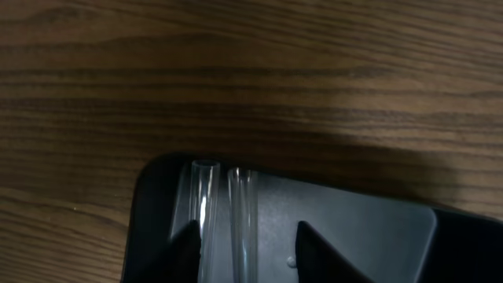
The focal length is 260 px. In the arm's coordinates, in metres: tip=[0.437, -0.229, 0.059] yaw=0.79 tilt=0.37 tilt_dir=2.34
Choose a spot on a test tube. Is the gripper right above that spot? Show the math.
Test tube: at (241, 176)
Going straight down, the gripper lands at: (248, 190)
Error right in the image: about -0.005 m
Error up in the image: about 0.009 m
Image right, in the arm's axes = (cos(yaw), sin(yaw)) = (cos(0.79), sin(0.79)) = (0.704, 0.710)
Image up, in the arm's axes = (-sin(yaw), cos(yaw)) = (-0.710, 0.704)
Move = error right * image right + error up * image up = -0.005 * (0.704, 0.710) + 0.009 * (-0.710, 0.704) = (-0.010, 0.003) m
Target = tip + move = (0.437, -0.229) + (-0.010, 0.003) = (0.427, -0.226) m
Length of the move = sqrt((-0.010)^2 + 0.003^2) = 0.010 m
Lined up (within 0.02 m)? 0.010 < 0.02, so yes
